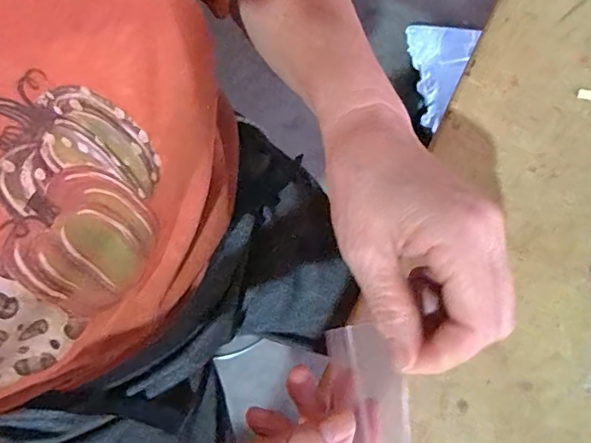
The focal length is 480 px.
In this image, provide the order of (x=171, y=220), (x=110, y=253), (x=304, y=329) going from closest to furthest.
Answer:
(x=110, y=253), (x=171, y=220), (x=304, y=329)

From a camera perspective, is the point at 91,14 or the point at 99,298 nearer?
the point at 91,14

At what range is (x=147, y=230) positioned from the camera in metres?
0.290

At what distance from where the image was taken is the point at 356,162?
0.216 metres

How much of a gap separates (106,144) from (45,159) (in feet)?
0.094

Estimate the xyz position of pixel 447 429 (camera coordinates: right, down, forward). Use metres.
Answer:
(0.087, 0.119, 0.265)

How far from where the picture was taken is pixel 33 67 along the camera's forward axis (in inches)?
8.26

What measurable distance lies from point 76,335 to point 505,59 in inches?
12.70

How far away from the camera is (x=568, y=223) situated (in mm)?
282

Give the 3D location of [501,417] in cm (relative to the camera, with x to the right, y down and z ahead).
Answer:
(11.8, 11.3, 26.3)

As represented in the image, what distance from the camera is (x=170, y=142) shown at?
11.20 inches

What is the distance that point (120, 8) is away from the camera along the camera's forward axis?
8.80 inches

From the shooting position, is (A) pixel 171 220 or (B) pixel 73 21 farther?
(A) pixel 171 220

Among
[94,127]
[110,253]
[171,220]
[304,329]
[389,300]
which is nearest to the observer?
[389,300]

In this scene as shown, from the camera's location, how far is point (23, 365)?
299 millimetres

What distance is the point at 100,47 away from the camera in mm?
228

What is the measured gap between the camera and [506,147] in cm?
29.4

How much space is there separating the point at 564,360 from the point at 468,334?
0.121 m

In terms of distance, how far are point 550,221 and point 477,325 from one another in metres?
0.135

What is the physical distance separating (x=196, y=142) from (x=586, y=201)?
245 millimetres

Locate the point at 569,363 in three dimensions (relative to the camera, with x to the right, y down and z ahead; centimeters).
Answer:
(16.0, 8.3, 26.5)

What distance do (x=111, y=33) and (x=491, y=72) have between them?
22.7 cm

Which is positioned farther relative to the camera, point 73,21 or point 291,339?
point 291,339
